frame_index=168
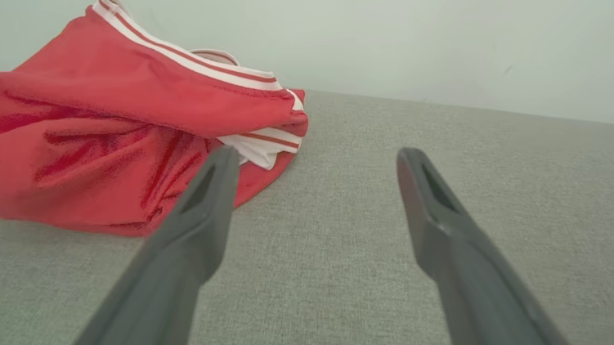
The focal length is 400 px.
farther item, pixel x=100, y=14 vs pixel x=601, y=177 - Pixel x=601, y=177.
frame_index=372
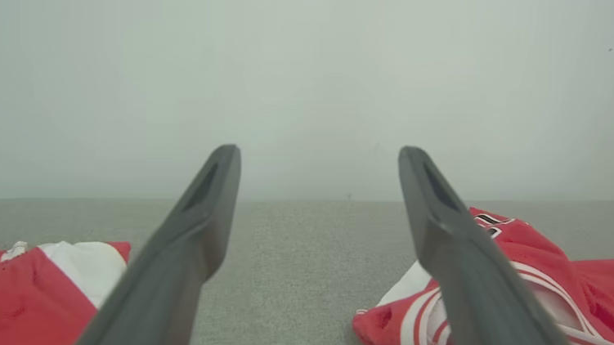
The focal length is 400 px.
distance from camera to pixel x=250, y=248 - 37.2 centimeters.
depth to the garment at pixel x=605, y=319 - 27.5 centimeters.
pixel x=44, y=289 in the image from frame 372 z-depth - 26.5 centimeters.
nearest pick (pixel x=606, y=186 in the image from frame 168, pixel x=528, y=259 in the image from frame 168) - Pixel x=528, y=259 in the image from frame 168.
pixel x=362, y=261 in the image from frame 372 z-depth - 37.3 centimeters.
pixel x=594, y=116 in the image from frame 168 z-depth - 66.3 centimeters.
